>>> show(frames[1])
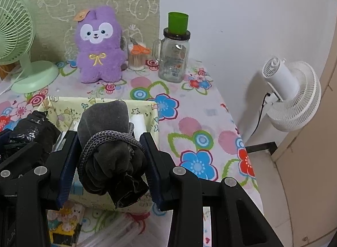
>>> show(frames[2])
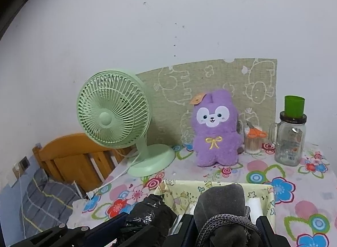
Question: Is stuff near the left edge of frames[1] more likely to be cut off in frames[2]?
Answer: No

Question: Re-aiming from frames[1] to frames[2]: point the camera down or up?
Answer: Up

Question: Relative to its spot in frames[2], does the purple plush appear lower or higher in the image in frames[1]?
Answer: Higher

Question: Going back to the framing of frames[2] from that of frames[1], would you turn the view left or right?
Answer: Left

